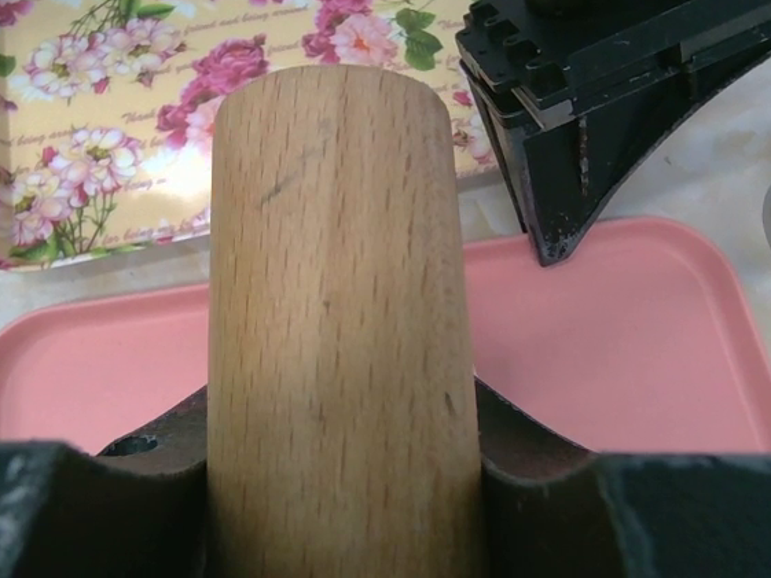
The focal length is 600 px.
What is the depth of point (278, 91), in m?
0.077
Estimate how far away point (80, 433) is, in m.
0.228
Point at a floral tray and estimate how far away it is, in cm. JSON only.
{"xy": [105, 70], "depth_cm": 28.1}
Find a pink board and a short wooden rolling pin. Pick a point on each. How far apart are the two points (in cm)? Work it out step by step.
Pink board: at (619, 343), depth ≈ 24.2 cm
Short wooden rolling pin: at (342, 426), depth ≈ 6.5 cm
Offset across the image ≈ 10.6 cm
Depth offset = 24.2 − 6.5 = 17.7 cm
Distance = √(offset across the image² + depth offset²) = √(10.6² + 17.7²) = 20.6 cm
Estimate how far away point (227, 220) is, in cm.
7.7
